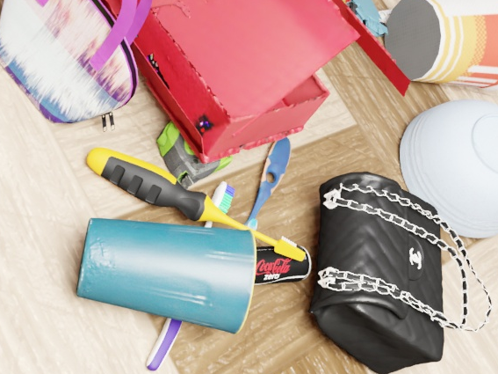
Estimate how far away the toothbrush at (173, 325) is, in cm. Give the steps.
Opposite edges: (227, 184), (154, 371)
Actual span across the line of sight ~ 16.2 cm
Span in the image = sqrt((227 - 154)**2 + (371 - 184)**2) = 201 px
Focal length ~ 810 px
Depth = focal length * actual span / span in the image = 810 * 16.2 / 201 = 65.3 cm
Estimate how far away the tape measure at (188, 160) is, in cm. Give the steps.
Opposite edges: (162, 130), (225, 167)
Actual span across the line of sight ~ 6.4 cm
Span in the image = sqrt((225 - 162)**2 + (167 - 130)**2) = 73 px
Depth = focal length * actual span / span in the image = 810 * 6.4 / 73 = 71.0 cm
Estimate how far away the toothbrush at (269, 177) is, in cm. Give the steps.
Opposite edges: (286, 137), (251, 229)
Actual span across the line of sight ~ 8.9 cm
Span in the image = sqrt((286 - 251)**2 + (229 - 137)**2) = 98 px
Depth = focal length * actual span / span in the image = 810 * 8.9 / 98 = 73.6 cm
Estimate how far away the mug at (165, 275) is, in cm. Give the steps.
Opposite edges: (82, 255), (254, 287)
Actual span across the line of sight ~ 12.9 cm
Span in the image = sqrt((254 - 82)**2 + (287 - 255)**2) = 175 px
Depth = focal length * actual span / span in the image = 810 * 12.9 / 175 = 59.7 cm
